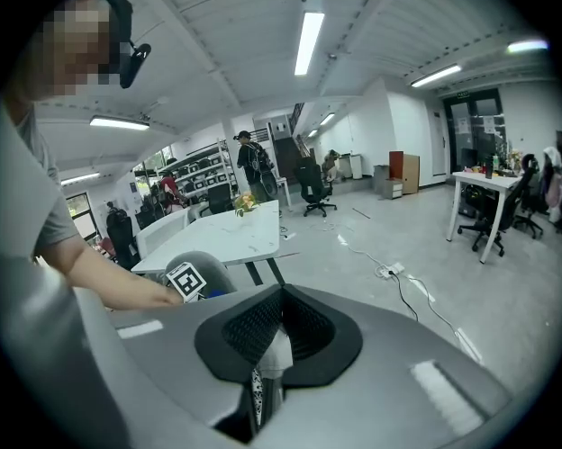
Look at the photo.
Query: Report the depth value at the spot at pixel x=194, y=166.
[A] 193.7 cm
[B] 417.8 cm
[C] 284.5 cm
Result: [C]
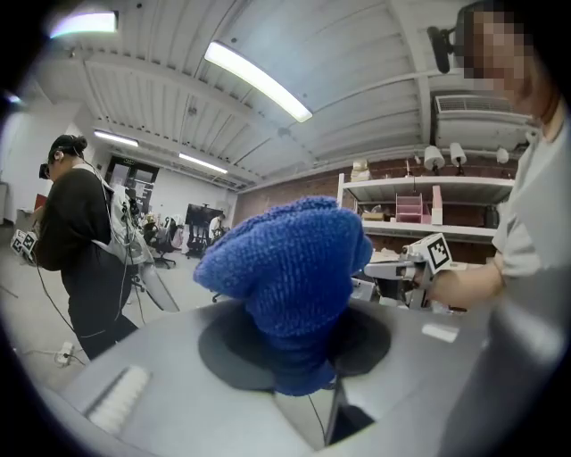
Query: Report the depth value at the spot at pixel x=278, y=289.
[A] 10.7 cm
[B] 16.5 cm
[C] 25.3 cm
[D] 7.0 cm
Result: [D]
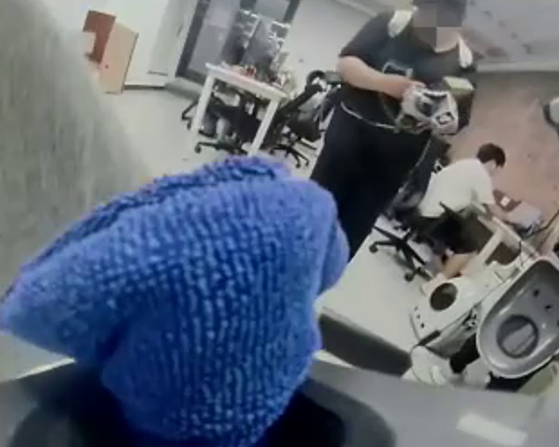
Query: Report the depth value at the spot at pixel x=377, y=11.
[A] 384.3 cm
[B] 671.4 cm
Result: [A]
